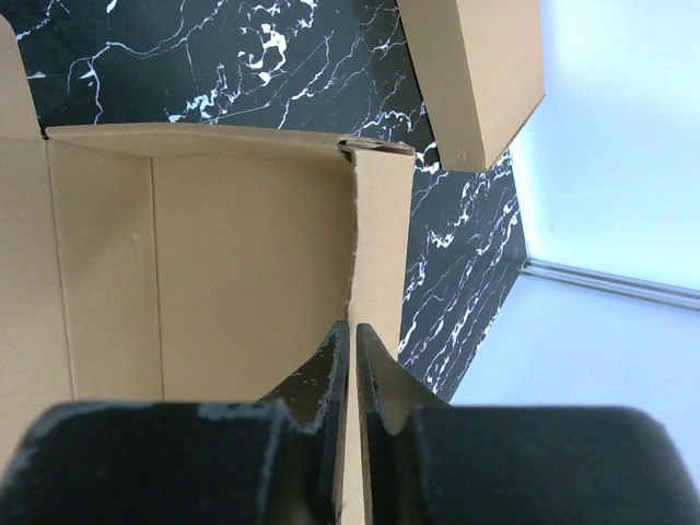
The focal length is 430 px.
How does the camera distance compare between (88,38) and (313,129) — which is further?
(313,129)

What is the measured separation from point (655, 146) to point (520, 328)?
374 mm

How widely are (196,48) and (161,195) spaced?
0.342 feet

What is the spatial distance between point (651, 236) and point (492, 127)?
388mm

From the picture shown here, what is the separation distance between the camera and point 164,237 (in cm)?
26.2

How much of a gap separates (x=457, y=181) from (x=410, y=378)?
51.0 cm

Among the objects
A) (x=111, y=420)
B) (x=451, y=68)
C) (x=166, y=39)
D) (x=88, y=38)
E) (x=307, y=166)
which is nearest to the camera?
(x=111, y=420)

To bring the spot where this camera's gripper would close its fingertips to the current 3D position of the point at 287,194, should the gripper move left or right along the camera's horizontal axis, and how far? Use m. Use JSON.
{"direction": "left", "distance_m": 0.029}

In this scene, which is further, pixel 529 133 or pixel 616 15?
pixel 529 133

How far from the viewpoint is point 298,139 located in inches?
5.92

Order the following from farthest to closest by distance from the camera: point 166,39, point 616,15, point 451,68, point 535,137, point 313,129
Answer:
point 535,137
point 616,15
point 451,68
point 313,129
point 166,39

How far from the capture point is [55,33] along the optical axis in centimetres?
22.4

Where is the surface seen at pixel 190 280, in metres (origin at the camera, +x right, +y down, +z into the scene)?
(-0.097, 0.008, 0.252)

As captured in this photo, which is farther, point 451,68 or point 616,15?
point 616,15

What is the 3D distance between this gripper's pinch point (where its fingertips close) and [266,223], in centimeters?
8.1

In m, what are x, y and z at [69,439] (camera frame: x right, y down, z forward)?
(-0.021, 0.013, 0.032)

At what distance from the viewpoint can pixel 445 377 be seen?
0.66 metres

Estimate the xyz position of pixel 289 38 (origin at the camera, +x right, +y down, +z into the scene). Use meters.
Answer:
(-0.051, -0.177, 0.331)

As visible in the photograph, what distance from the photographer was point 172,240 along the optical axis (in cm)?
25.7

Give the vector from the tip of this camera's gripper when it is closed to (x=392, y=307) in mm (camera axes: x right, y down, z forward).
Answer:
(17, -3, 29)

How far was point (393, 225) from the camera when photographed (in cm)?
16.6

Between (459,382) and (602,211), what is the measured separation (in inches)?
14.24

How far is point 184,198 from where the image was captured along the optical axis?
24.1cm

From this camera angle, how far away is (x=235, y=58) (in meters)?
0.30

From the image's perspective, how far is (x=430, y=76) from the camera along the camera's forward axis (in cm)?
44.6

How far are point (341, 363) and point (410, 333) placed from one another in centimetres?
45.8

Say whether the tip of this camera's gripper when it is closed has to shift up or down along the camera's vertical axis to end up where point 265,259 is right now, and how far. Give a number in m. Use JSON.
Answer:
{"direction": "up", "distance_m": 0.023}
